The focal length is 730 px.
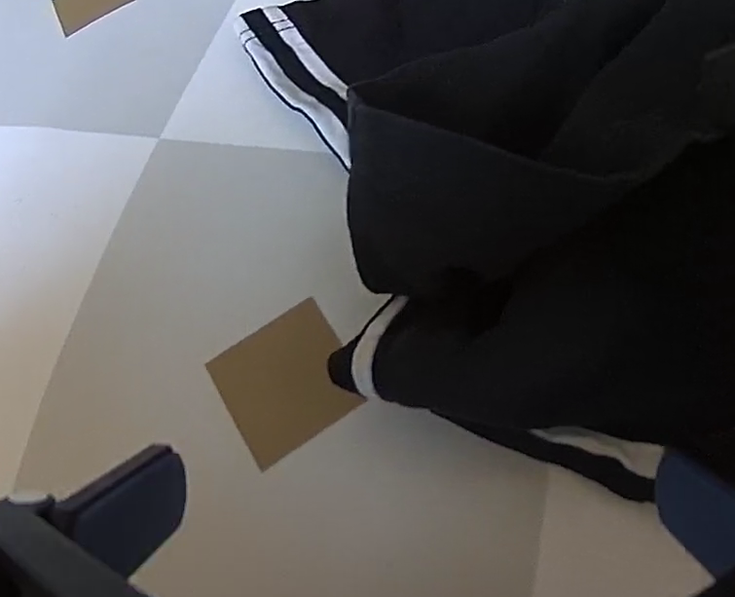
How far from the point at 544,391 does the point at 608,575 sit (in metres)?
0.060

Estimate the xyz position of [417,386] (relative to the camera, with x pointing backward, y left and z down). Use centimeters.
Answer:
(-19.6, -1.3, 2.4)

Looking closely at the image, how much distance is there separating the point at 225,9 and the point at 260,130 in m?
0.089

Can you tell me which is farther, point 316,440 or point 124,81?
point 124,81

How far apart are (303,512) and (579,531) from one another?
8.1cm

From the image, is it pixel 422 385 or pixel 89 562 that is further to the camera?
pixel 422 385

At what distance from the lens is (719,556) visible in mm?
104

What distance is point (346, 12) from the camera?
0.300 m

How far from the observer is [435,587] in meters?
0.192

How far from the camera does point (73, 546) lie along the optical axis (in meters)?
0.083

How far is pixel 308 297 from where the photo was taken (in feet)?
0.798

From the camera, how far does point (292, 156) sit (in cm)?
27.6

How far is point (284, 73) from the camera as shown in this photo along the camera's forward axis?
29.1cm

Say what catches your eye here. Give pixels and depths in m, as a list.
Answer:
- checked table cover (15, 98): 0.310 m

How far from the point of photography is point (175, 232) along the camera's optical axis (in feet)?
0.861

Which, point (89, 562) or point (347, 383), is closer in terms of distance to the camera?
point (89, 562)

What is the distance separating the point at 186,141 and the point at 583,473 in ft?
0.647

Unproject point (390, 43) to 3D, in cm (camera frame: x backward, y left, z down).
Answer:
(-29.2, -0.9, -10.7)
